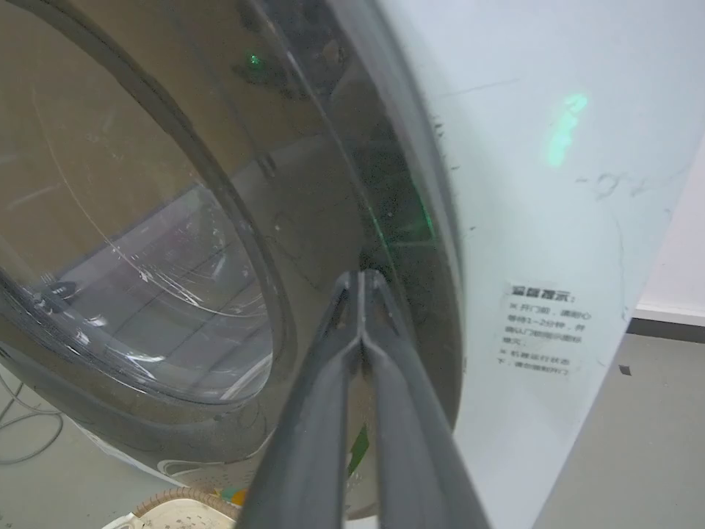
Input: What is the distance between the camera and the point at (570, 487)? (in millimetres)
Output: 510 millimetres.
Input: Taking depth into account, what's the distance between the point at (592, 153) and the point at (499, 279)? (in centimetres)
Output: Roughly 5.5 centimetres.
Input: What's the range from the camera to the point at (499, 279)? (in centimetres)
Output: It's 14.4 centimetres away.
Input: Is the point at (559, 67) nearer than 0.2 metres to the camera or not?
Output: Yep
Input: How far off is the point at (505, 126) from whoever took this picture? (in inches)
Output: The camera is 4.5 inches from the point at (505, 126).
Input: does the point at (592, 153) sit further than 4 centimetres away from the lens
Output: Yep
